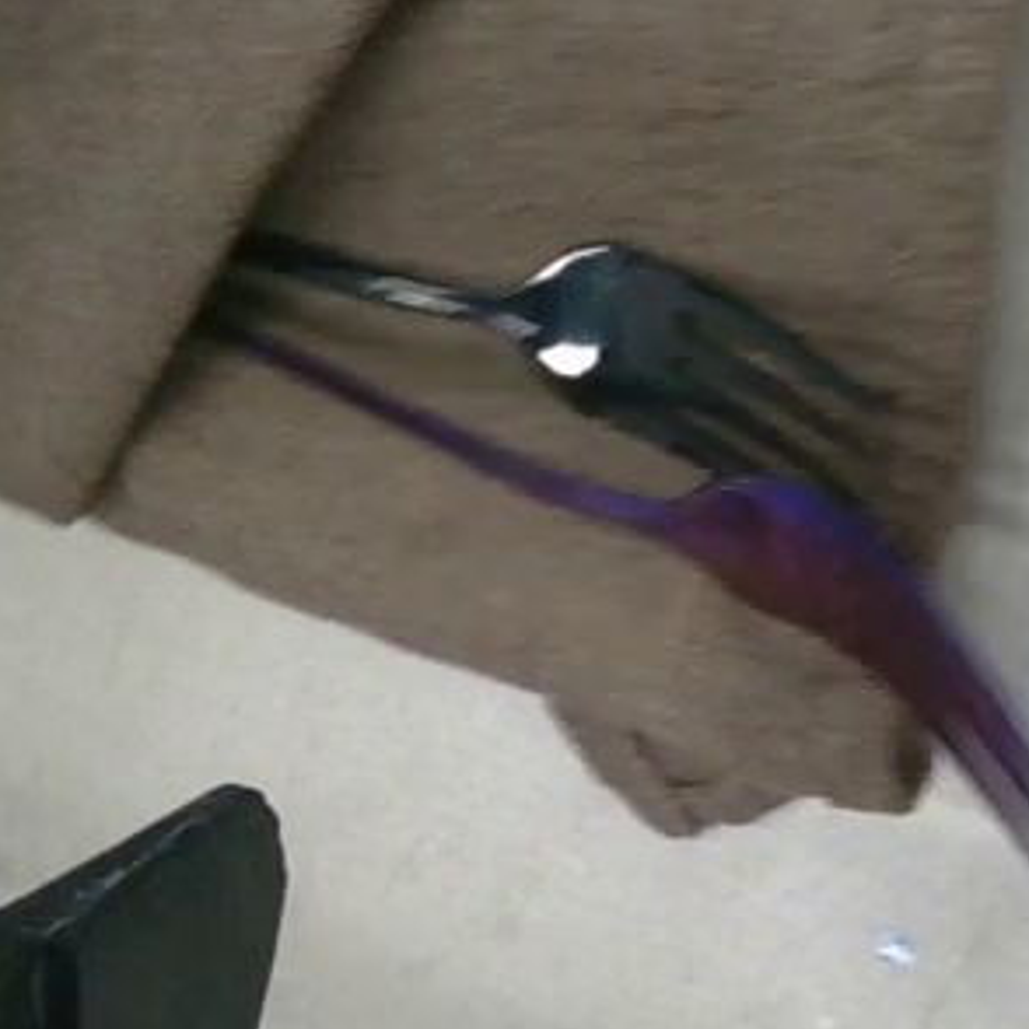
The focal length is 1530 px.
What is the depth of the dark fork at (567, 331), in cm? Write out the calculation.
Physical span: about 1.8 cm
Opposite edges: (547, 377), (605, 246)
Span in pixels = sqrt((605 - 547)^2 + (377 - 246)^2) = 143 px
Depth = focal length * physical span / span in pixels = 1530 * 1.8 / 143 = 19.3 cm
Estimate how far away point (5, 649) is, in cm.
31.1
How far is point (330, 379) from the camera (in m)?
0.209
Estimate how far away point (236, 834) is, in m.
0.135
